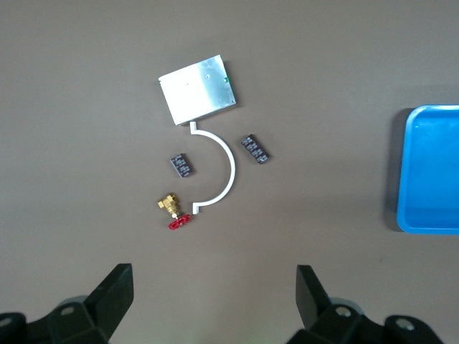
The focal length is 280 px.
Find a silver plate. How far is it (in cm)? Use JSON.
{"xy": [196, 89], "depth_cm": 54.9}
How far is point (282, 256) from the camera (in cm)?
63.2
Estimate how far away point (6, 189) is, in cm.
63.9
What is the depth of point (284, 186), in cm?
60.7
